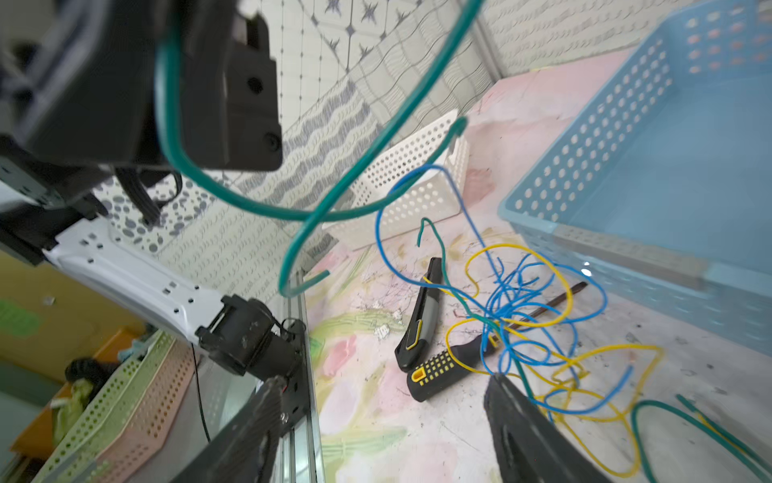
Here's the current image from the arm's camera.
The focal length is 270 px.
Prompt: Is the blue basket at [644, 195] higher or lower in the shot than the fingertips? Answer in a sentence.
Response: In the shot, the blue basket at [644, 195] appears higher than the fingertips.

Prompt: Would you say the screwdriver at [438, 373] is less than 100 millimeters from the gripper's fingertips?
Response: No

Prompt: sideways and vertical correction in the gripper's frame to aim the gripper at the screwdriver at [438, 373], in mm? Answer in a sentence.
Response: It's 52 millimeters right and 134 millimeters down.

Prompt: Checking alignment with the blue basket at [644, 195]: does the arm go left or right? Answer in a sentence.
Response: That's right.

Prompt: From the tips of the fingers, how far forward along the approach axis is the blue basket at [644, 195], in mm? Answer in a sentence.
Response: The blue basket at [644, 195] is 191 millimeters ahead.

